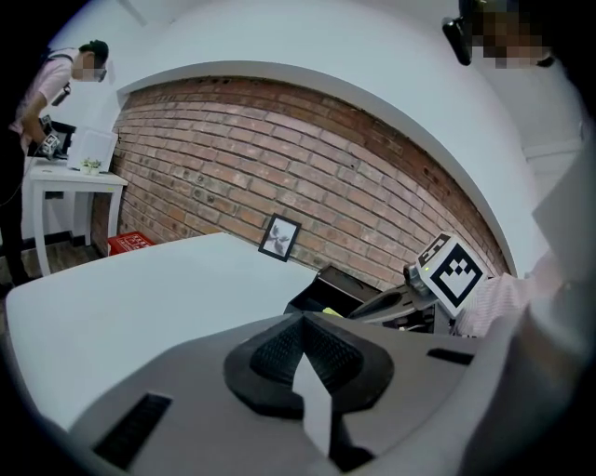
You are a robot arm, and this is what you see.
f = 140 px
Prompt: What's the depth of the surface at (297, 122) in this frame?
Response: 47 centimeters

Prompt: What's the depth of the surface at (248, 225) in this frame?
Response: 52 centimeters

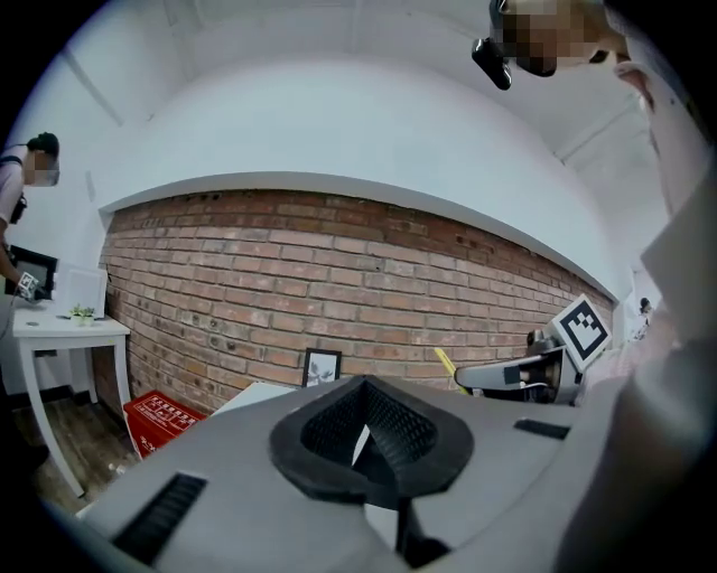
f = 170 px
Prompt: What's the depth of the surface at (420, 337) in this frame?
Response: 56 centimeters

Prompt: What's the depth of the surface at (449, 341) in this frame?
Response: 57 centimeters

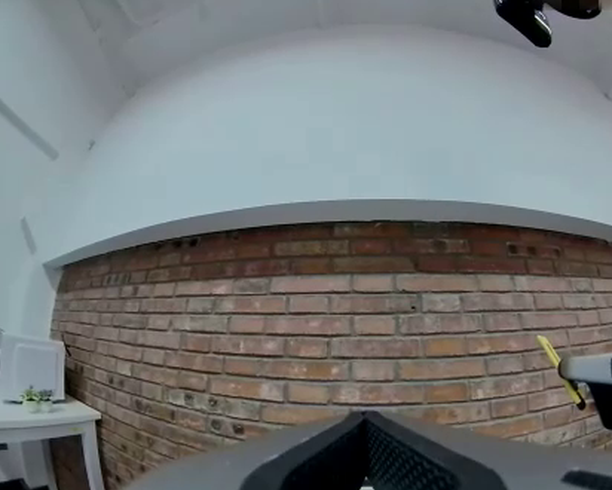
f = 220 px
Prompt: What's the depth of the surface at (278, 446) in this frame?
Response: 7 centimeters

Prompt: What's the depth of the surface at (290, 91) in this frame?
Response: 89 centimeters

